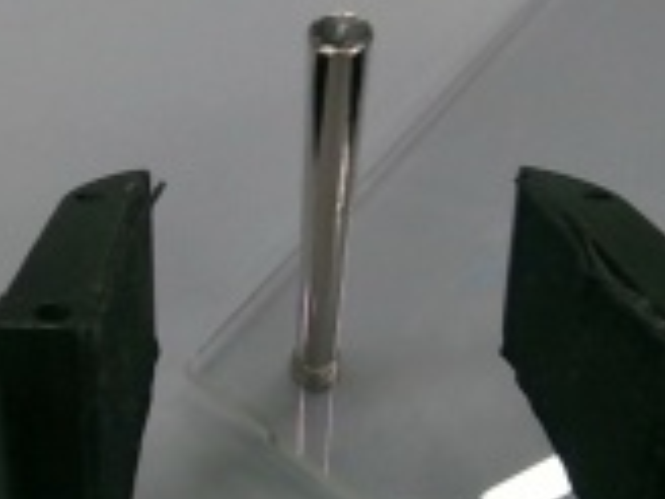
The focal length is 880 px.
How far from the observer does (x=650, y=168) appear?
0.536 ft

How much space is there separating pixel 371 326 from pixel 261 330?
1.7 centimetres

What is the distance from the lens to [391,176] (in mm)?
160

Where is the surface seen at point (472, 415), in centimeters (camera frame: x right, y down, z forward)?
(2.0, 2.4, 13.5)

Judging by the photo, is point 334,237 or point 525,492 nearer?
point 334,237

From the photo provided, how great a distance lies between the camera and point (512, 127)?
0.551 feet

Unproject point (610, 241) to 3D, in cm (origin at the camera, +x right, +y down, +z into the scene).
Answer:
(2.6, -0.1, 8.6)

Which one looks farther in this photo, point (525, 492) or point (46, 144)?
point (46, 144)

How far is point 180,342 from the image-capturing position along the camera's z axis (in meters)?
0.14

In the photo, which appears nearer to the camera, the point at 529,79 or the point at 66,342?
the point at 66,342

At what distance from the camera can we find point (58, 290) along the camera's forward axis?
7.5 centimetres

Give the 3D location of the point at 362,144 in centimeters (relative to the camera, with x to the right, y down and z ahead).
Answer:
(0.5, -2.0, 16.5)

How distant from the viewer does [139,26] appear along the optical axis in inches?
7.13

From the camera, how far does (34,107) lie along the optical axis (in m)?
0.17

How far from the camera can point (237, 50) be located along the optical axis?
178mm

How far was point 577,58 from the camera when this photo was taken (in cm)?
18.0

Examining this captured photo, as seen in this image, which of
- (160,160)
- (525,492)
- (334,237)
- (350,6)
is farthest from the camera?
(350,6)

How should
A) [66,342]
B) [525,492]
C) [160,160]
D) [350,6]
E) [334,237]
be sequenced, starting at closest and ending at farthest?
[66,342] → [334,237] → [525,492] → [160,160] → [350,6]

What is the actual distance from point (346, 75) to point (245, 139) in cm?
8.0

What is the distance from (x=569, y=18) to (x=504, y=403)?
90mm

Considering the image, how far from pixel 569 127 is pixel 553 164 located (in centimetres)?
1.0

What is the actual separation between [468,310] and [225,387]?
4.1 centimetres
